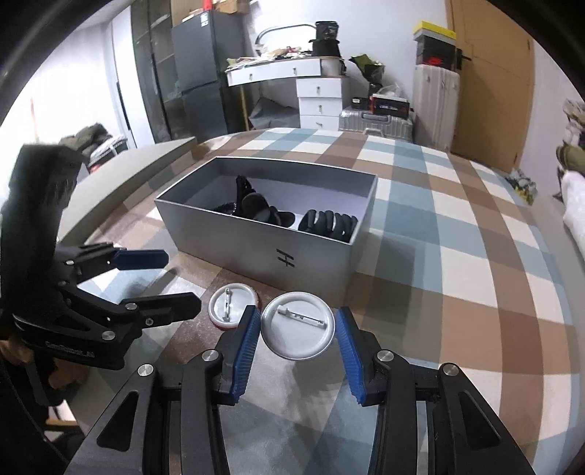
Is it the case that the grey open box at pixel (256, 252) lies farther from the camera than point (334, 434)? Return a boolean. True
The red-rimmed badge at pixel (229, 307) or the white badge at pixel (298, 331), which one's closer? The white badge
How far away from the viewer does point (374, 101) sit? 42.4 inches
So how far away from us is point (383, 122) in this picture? 44.4 inches
